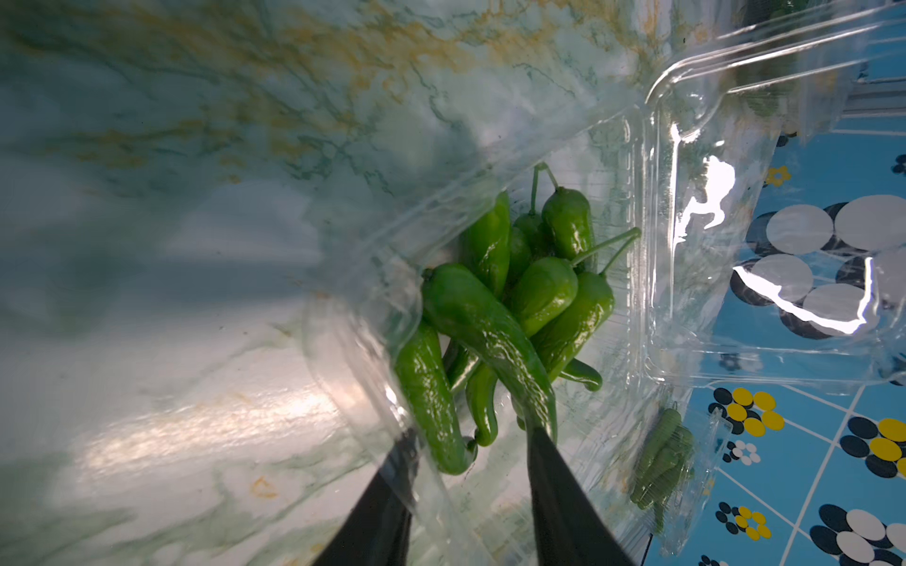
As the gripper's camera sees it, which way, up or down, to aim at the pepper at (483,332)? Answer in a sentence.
In this camera frame, the fingers aim at the pepper at (483,332) once they move up.
